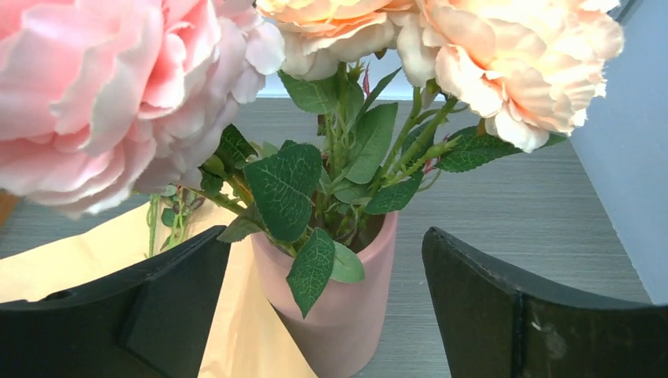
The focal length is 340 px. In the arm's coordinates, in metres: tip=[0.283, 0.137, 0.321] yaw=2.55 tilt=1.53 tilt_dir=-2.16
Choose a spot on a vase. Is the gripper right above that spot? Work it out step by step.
Vase: at (337, 334)
Where the gripper would land: (325, 259)
Gap right in the picture ≈ 0.004 m
Gap up in the picture ≈ -0.006 m
Picture right, in the arm's axes = (cos(yaw), sin(yaw)) = (cos(2.55), sin(2.55)) = (-0.830, 0.558)
Picture up, in the arm's axes = (-sin(yaw), cos(yaw)) = (-0.558, -0.830)
Move = gap right · picture right + gap up · picture up = 0.004 · (-0.830, 0.558) + (-0.006) · (-0.558, -0.830) = (0.000, 0.007) m
Goal = tip + move = (0.283, 0.137) + (0.000, 0.007) = (0.283, 0.144) m
Length of the move = √(0.000² + 0.007²) = 0.007 m
Lined up (within 0.02 m)? 0.007 < 0.02, so yes
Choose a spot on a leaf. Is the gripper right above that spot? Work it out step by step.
Leaf: at (309, 273)
Where the gripper would land: (325, 259)
Gap right in the picture ≈ -0.007 m
Gap up in the picture ≈ -0.007 m
Picture right, in the arm's axes = (cos(yaw), sin(yaw)) = (cos(2.55), sin(2.55)) = (-0.830, 0.558)
Picture up, in the arm's axes = (-sin(yaw), cos(yaw)) = (-0.558, -0.830)
Move = gap right · picture right + gap up · picture up = -0.007 · (-0.830, 0.558) + (-0.007) · (-0.558, -0.830) = (0.010, 0.002) m
Goal = tip + move = (0.283, 0.137) + (0.010, 0.002) = (0.293, 0.139) m
Length of the move = √(0.010² + 0.002²) = 0.010 m
Lined up (within 0.02 m)? 0.010 < 0.02, so yes
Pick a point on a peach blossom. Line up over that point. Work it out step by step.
Peach blossom: at (513, 54)
Where the gripper would land: (325, 259)
Gap right in the picture ≈ 0.064 m
Gap up in the picture ≈ 0.024 m
Picture right, in the arm's axes = (cos(yaw), sin(yaw)) = (cos(2.55), sin(2.55)) = (-0.830, 0.558)
Picture up, in the arm's axes = (-sin(yaw), cos(yaw)) = (-0.558, -0.830)
Move = gap right · picture right + gap up · picture up = 0.064 · (-0.830, 0.558) + 0.024 · (-0.558, -0.830) = (-0.067, 0.016) m
Goal = tip + move = (0.283, 0.137) + (-0.067, 0.016) = (0.216, 0.153) m
Length of the move = √((-0.067)² + 0.016²) = 0.069 m
Lined up before moving (within 0.02 m)? 0.069 ≥ 0.02, so no
